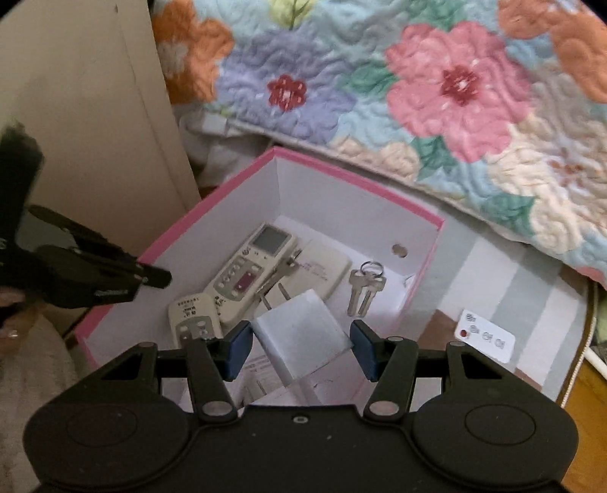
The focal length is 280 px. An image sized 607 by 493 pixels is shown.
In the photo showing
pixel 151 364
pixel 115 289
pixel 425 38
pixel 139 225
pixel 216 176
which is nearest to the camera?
pixel 151 364

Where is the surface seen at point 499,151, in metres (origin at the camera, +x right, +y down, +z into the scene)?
(0.192, -0.107, 0.205)

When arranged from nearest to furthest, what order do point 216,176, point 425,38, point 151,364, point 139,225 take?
point 151,364, point 425,38, point 139,225, point 216,176

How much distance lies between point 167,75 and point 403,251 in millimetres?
366

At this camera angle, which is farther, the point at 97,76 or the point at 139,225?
the point at 139,225

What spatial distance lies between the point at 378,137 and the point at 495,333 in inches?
10.41

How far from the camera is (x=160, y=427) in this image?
0.047 metres

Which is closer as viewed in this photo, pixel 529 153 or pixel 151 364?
pixel 151 364

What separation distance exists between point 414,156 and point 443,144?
37 millimetres

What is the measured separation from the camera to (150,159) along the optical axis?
0.950 feet

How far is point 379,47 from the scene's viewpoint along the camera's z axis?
0.730 feet

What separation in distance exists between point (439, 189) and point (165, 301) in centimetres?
31.5

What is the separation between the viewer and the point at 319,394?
25.2cm

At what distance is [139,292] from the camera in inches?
9.07

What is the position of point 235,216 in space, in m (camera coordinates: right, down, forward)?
(-0.071, -0.051, 0.305)

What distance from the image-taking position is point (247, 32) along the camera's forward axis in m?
0.228

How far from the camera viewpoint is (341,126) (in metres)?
0.294

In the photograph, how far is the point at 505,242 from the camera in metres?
0.287

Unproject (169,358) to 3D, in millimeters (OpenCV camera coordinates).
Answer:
(-43, 32, 82)

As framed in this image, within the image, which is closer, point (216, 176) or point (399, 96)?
point (399, 96)

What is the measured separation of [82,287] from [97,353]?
0.094m

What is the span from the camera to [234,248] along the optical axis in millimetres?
331

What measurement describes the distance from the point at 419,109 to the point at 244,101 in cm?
20.0
